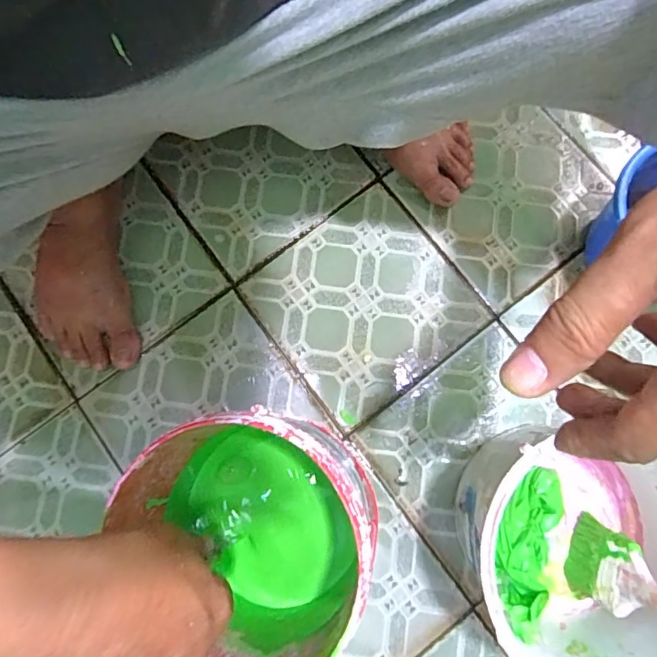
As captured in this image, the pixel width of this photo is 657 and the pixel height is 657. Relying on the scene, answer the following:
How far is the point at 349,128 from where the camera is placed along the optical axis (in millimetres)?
397

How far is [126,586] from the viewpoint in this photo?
256 mm

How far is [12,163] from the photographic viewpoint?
31.1 centimetres

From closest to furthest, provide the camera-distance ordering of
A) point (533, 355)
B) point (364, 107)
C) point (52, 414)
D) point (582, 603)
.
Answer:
point (533, 355)
point (364, 107)
point (582, 603)
point (52, 414)

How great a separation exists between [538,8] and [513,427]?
1.290 feet

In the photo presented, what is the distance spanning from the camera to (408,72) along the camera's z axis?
1.023ft

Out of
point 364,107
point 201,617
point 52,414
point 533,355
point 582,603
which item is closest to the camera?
point 533,355

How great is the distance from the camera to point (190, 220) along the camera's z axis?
1.976 ft

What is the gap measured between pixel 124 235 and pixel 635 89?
51.8 cm

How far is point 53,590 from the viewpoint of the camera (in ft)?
0.77

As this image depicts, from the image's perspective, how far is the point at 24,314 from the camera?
602mm

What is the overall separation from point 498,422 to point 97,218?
0.47m

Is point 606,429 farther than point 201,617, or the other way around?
point 201,617

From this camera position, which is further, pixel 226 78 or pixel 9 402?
pixel 9 402

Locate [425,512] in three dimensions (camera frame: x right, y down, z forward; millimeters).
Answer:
(99, 185, 529)

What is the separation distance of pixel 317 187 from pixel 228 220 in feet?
0.35

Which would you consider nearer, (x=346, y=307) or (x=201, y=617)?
(x=201, y=617)

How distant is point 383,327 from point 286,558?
248mm

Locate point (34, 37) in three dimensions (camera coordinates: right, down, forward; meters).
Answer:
(-0.132, -0.132, 0.241)

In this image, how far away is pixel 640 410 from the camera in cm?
16.4

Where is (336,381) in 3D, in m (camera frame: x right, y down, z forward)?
(0.010, 0.056, 0.557)

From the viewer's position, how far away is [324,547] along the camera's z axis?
1.662ft

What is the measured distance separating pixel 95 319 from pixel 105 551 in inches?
14.06
